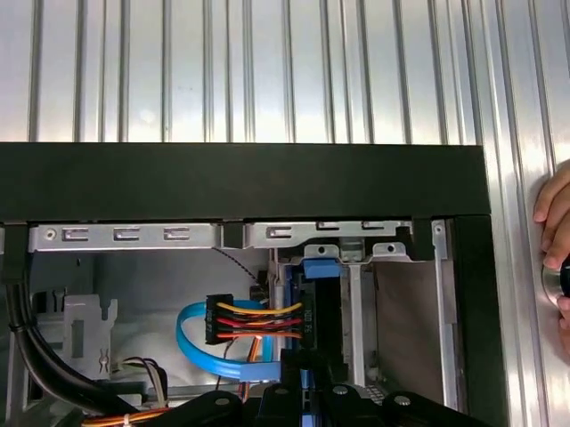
- the disk located at (329, 320) depth: 7 inches
- lens-to-power connector located at (219, 319) distance: 7 inches
- proximity winner pixel (295, 221) vs pixel (533, 129): pixel (295, 221)
- pixel (549, 65) distance from the disk located at (329, 320): 16 inches
